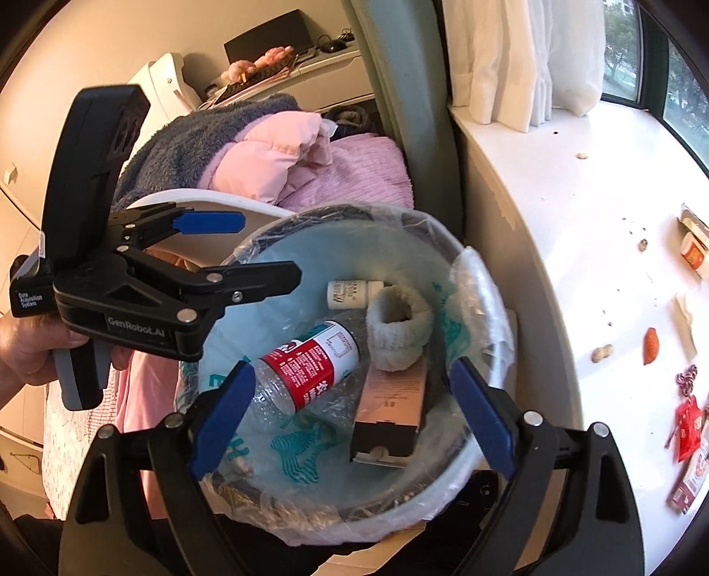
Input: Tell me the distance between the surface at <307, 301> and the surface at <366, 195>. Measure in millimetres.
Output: around 249mm
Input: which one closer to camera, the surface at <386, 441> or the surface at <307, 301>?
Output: the surface at <386, 441>
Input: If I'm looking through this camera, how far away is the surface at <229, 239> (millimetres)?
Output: around 365mm
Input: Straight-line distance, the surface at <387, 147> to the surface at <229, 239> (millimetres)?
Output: around 354mm
